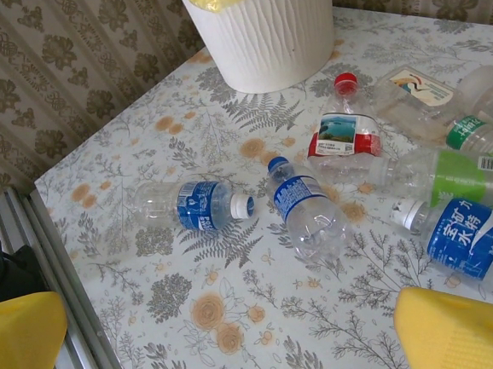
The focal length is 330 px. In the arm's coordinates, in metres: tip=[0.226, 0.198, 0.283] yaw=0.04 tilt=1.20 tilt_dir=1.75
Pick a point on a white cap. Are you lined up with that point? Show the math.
White cap: pixel (241, 201)
Where the gripper would land if it went straight down: below the image
Offset right in the image ≈ -0.058 m
Offset up in the image ≈ 0.216 m
Image right, in the arm's axes = (cos(yaw), sin(yaw)) = (cos(0.04), sin(0.04)) = (0.999, 0.040)
Image up, in the arm's axes = (-sin(yaw), cos(yaw)) = (-0.040, 0.999)
Move = offset right · image right + offset up · image up = -0.058 · (0.999, 0.040) + 0.216 · (-0.040, 0.999) = (-0.067, 0.213) m
New position = tip + move = (0.226, 0.198) + (-0.067, 0.213) = (0.159, 0.411) m
Length of the move = √((-0.067)² + 0.213²) = 0.223 m
Lined up (within 0.02 m)? 0.223 ≥ 0.02, so no
